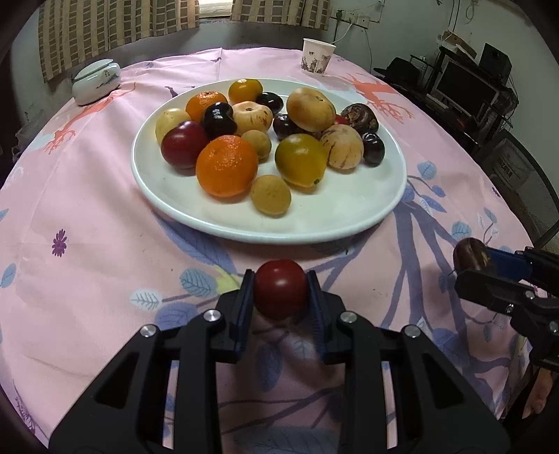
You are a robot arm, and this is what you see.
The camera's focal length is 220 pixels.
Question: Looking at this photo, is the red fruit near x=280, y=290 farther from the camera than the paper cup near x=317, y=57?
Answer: No

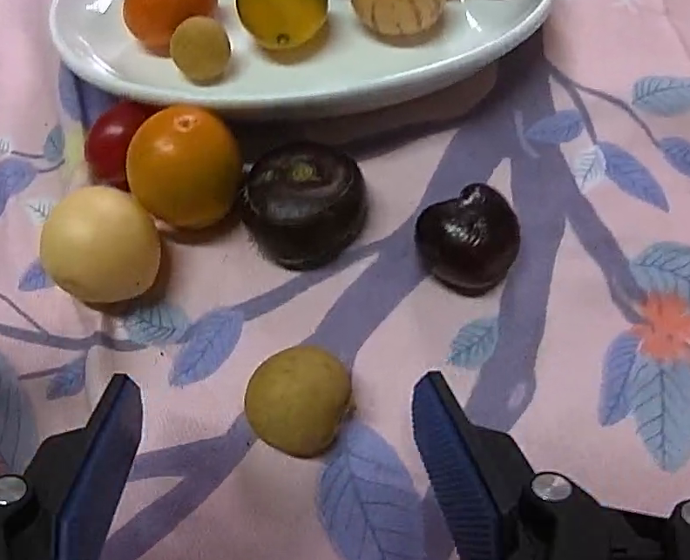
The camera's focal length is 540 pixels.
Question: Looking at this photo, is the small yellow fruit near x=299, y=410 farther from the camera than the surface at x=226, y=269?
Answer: No

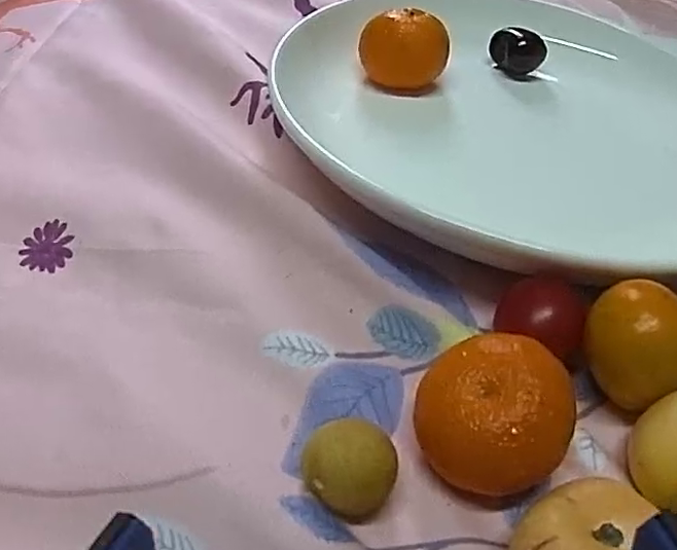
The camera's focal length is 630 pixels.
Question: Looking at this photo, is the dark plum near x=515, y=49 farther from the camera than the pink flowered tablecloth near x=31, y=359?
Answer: Yes

